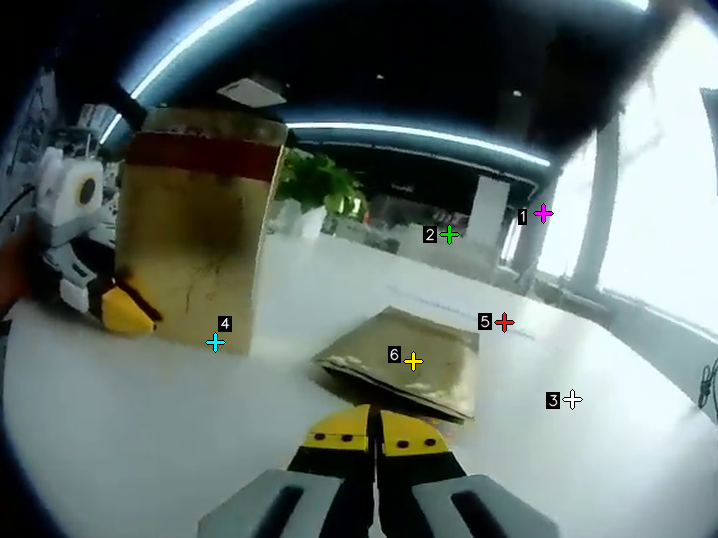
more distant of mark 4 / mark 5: Mark 5
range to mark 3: 18.5 centimetres
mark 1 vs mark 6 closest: Mark 6
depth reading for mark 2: 116.3 centimetres
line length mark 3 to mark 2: 104.1 centimetres
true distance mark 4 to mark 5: 47.0 centimetres
